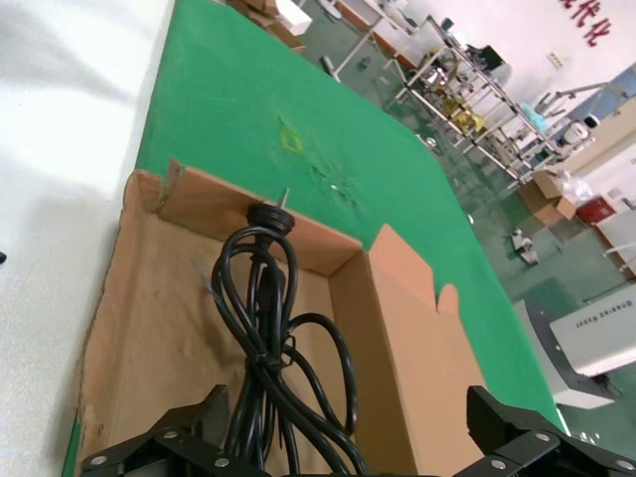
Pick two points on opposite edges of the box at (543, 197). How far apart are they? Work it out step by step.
Physical span ≈ 59.7 cm
Edges: (531, 181), (560, 218)
Span in the image = √((560 - 531)² + (218 - 181)²) = 47 px
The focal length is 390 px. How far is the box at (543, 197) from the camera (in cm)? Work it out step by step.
Distance = focal length · physical span / span in the image = 390 · 59.7 / 47 = 495.4 cm
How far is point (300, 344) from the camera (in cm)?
31.9
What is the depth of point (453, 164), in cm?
401.8
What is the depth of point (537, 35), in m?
4.756
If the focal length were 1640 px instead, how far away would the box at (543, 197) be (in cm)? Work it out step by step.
Distance = focal length · physical span / span in the image = 1640 · 59.7 / 47 = 2083.1 cm
